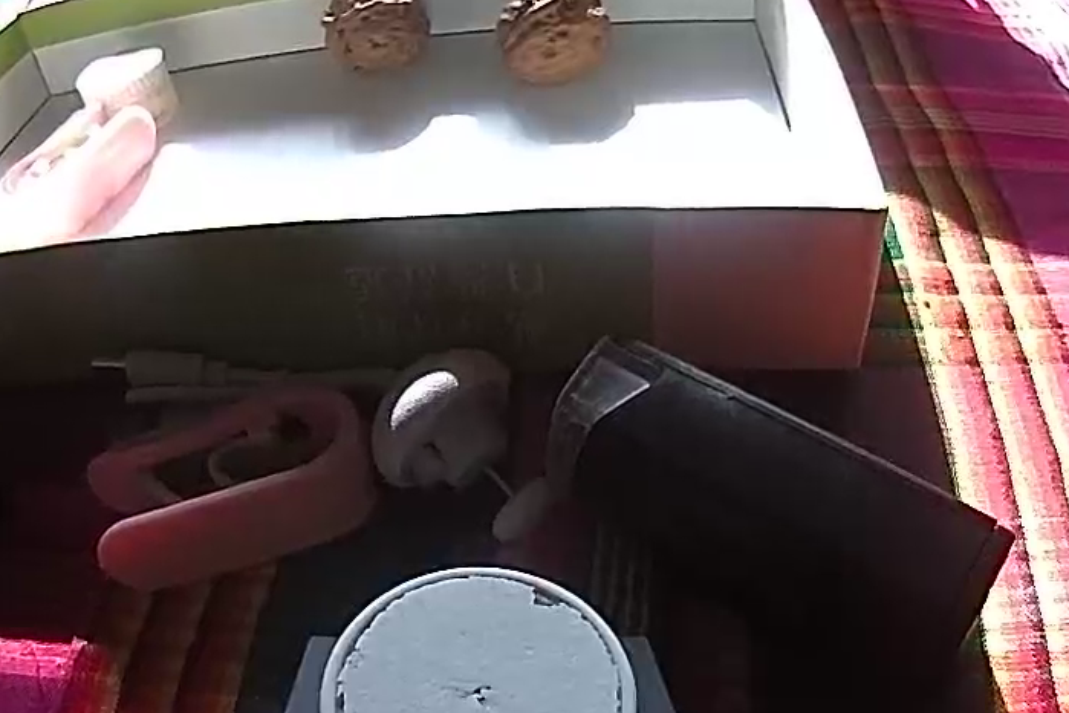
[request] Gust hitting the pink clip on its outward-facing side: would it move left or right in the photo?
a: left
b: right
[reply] b
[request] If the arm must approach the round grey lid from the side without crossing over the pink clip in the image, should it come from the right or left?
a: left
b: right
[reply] b
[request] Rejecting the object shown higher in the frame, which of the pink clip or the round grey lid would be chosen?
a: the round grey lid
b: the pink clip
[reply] a
